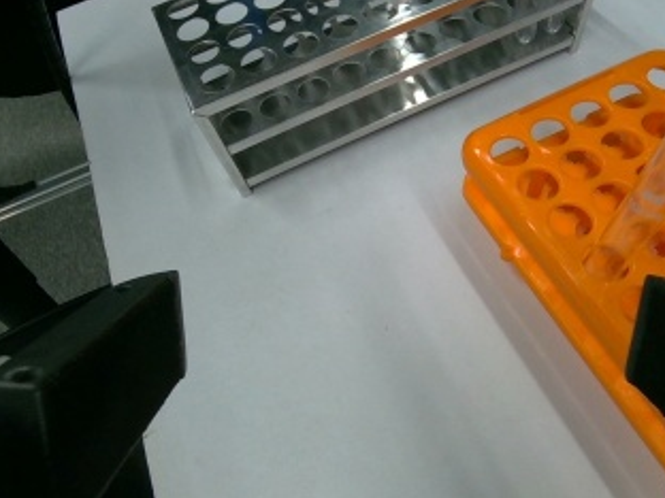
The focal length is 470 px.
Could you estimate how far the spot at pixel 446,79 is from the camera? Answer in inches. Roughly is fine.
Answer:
Approximately 11 inches
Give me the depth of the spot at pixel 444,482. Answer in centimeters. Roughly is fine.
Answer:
Approximately 19 centimeters
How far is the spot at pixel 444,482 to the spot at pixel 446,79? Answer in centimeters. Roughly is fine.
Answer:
Approximately 23 centimeters
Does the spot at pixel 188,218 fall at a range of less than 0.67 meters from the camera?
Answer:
Yep
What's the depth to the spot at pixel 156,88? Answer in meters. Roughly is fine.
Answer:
Approximately 0.36 meters
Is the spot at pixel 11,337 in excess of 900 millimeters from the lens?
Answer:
Nope
